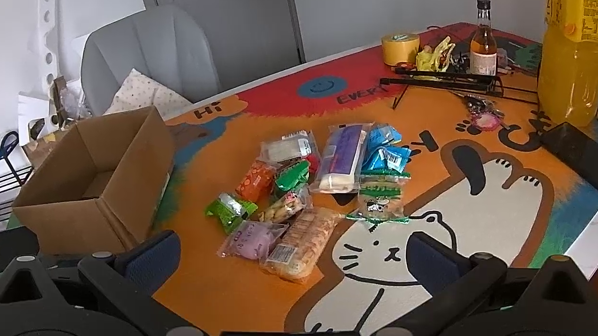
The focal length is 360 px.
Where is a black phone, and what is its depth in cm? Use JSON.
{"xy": [591, 165], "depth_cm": 32.7}
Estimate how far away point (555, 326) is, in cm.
4.9
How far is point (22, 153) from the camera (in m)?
1.647
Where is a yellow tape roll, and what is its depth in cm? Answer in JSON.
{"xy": [400, 50], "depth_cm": 65.5}
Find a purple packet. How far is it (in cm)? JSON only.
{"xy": [252, 239], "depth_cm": 34.2}
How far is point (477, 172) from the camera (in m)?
0.388
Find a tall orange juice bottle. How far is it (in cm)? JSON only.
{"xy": [574, 33], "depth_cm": 33.6}
